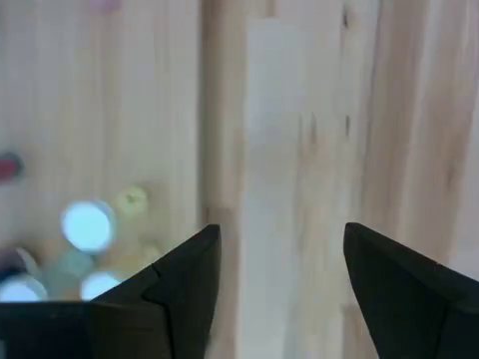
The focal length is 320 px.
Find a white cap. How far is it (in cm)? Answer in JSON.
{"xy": [88, 220], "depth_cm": 16.7}
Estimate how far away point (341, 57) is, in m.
0.243
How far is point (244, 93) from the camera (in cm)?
25.3
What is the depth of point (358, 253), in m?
0.094
